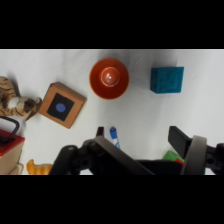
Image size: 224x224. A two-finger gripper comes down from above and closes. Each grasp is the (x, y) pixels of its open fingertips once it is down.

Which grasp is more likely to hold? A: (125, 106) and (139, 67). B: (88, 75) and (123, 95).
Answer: B

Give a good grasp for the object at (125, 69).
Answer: [[106, 55], [123, 95]]

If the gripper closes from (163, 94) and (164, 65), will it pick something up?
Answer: Yes

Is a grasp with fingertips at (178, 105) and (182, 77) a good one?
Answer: No

